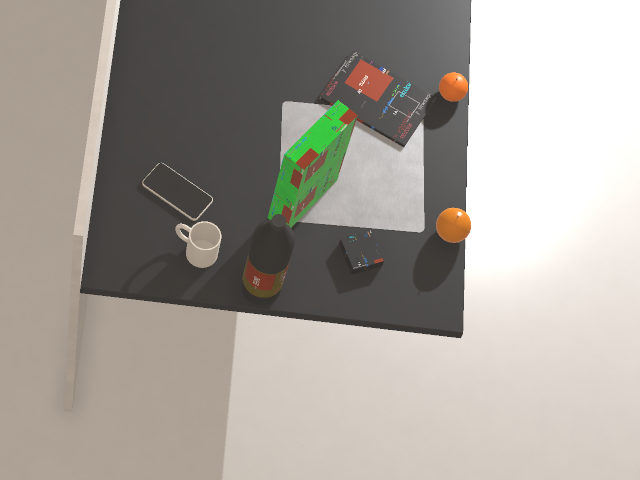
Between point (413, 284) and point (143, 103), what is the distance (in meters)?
0.740

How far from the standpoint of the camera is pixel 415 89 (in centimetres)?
409.8

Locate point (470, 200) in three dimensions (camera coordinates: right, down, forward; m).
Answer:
(0.412, -0.108, 4.803)

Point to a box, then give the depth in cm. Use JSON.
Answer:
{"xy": [312, 164], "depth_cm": 366.5}

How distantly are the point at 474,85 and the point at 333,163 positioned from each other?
1.258 meters

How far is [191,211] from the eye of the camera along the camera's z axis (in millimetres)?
3865

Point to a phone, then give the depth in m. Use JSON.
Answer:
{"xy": [177, 191], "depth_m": 3.883}

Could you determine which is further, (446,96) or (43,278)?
(43,278)

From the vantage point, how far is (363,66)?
410.7 cm

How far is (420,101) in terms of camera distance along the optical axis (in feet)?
13.403

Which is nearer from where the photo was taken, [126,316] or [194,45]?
[194,45]

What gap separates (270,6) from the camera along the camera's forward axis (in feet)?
13.641

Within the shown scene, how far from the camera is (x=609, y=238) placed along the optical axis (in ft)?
15.791

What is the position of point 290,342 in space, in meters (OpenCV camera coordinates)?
(-0.076, 0.265, 4.527)

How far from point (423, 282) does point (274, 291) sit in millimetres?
352

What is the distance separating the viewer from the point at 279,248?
140.93 inches

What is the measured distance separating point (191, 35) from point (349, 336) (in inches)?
37.22

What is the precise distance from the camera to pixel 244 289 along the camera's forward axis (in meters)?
3.775

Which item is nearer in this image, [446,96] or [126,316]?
[446,96]
